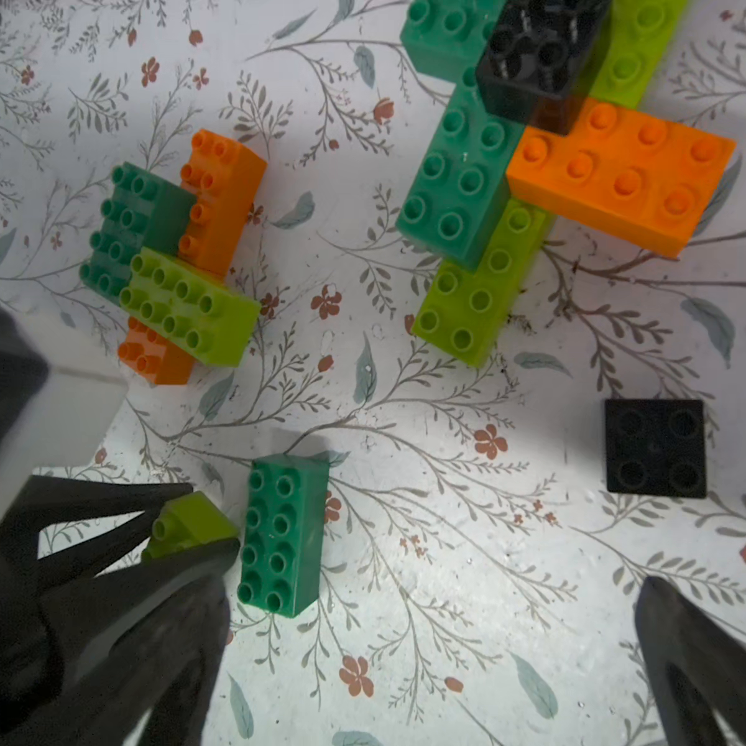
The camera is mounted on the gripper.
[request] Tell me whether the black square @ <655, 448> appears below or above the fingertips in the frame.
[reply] In the frame, the black square @ <655, 448> is above the fingertips.
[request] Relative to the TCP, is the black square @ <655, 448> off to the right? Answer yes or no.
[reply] Yes.
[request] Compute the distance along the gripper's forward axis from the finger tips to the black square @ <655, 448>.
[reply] Along the tool axis, the black square @ <655, 448> sits beyond the tool tip by 5.6 centimeters.
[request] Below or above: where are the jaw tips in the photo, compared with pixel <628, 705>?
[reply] The jaw tips appear above pixel <628, 705> in the photo.
